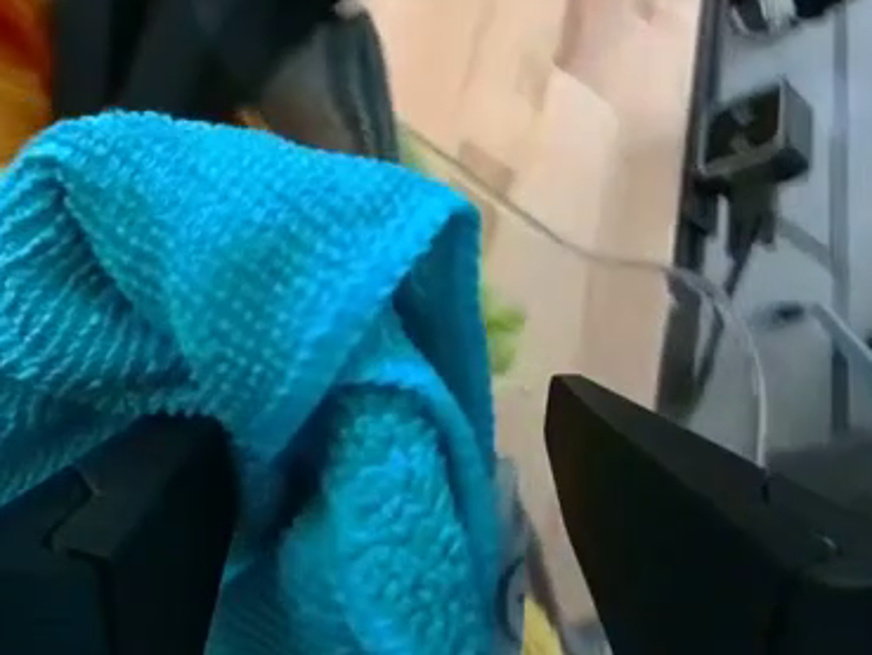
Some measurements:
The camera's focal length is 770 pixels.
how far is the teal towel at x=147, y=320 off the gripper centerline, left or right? 3.3 cm left, approximately.
